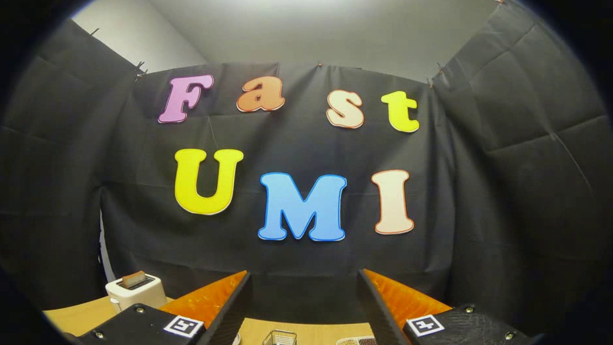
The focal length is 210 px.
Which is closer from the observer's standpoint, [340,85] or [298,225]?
[298,225]

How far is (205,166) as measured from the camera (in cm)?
85.2

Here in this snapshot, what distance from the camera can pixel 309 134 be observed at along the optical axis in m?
0.905

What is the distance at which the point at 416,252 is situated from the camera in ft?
2.493

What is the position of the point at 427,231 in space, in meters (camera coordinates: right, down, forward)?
(0.516, 0.277, 0.782)

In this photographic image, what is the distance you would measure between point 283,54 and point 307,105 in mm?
1781

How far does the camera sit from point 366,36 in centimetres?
178.8

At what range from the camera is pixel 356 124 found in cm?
93.2

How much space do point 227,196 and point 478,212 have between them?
1023mm

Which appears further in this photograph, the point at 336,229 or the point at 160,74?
the point at 160,74

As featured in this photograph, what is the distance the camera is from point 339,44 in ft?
6.407

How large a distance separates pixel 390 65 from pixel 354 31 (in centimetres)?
62.4

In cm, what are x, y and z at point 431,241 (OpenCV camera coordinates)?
(53.2, 32.3, 76.0)

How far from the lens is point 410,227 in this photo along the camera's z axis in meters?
0.794

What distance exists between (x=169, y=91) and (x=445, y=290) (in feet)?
6.065

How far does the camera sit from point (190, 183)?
0.830 metres

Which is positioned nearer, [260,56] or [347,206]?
[347,206]
